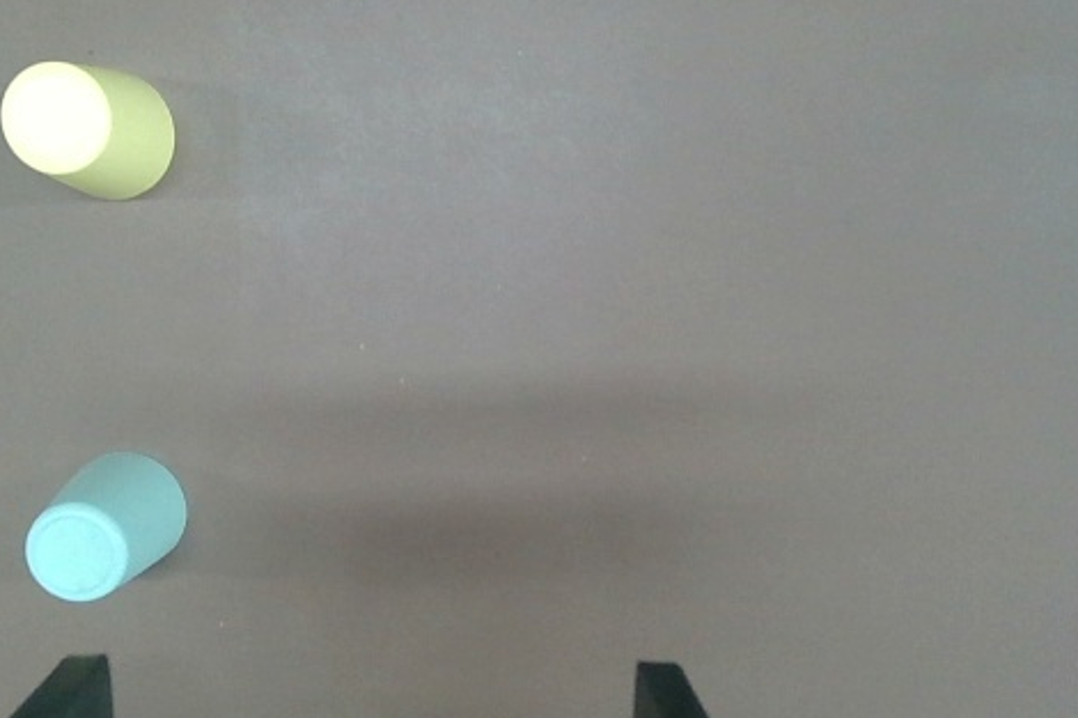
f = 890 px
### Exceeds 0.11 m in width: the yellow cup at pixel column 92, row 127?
No.

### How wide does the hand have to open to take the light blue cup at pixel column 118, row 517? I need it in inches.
Best guess: 2.7 in.

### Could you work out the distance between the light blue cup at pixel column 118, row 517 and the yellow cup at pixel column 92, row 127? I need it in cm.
I get 21.0 cm.

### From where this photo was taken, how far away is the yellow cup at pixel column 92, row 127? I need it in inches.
The yellow cup at pixel column 92, row 127 sits about 17.6 in away.

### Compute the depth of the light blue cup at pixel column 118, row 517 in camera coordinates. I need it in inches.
Somewhere near 19.3 in.

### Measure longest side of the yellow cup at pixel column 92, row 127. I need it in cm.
I'd put the yellow cup at pixel column 92, row 127 at 10.0 cm.

